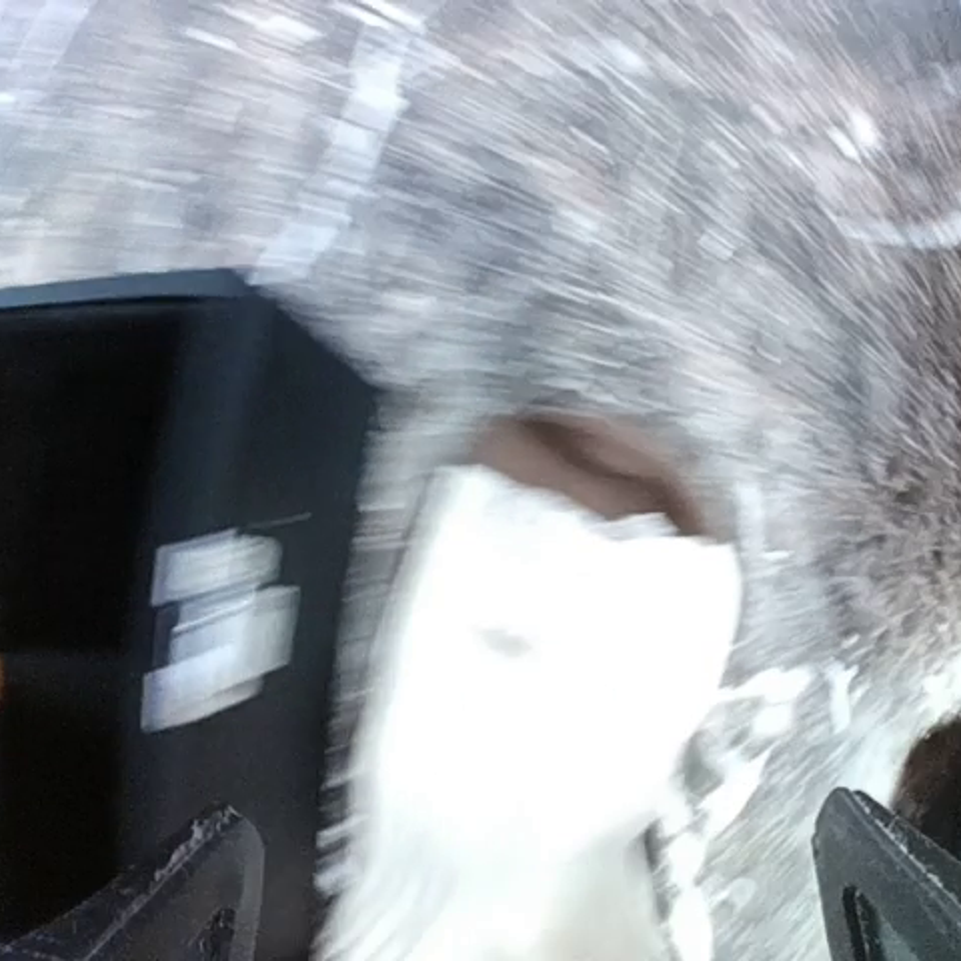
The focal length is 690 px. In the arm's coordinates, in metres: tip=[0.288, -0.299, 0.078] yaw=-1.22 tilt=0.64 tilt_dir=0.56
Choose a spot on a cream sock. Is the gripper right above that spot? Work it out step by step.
Cream sock: pixel (541, 701)
Spot straight below the gripper: (580, 766)
Offset right in the image ≈ -0.009 m
Offset up in the image ≈ 0.016 m
Image right, in the arm's axes = (cos(yaw), sin(yaw)) = (cos(-1.22), sin(-1.22)) = (0.344, -0.939)
Image up, in the arm's axes = (-sin(yaw), cos(yaw)) = (0.939, 0.344)
Move = offset right × image right + offset up × image up = -0.009 × (0.344, -0.939) + 0.016 × (0.939, 0.344) = (0.012, 0.014) m
Goal = tip + move = (0.288, -0.299) + (0.012, 0.014) = (0.300, -0.285) m
Distance to move = √(0.012² + 0.014²) = 0.018 m
Lined up (within 0.02 m)? 0.018 < 0.02, so yes
